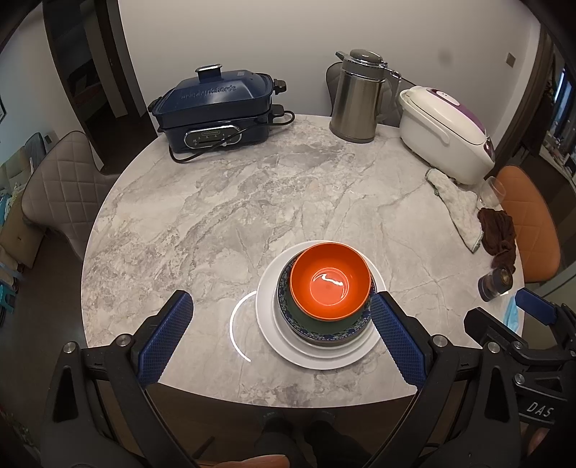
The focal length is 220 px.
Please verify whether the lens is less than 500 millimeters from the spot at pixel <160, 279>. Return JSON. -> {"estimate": true}
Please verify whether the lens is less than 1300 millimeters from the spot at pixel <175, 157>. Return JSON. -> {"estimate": true}
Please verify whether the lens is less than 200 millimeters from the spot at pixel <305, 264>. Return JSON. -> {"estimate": false}
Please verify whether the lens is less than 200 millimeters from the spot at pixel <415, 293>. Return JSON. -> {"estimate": false}
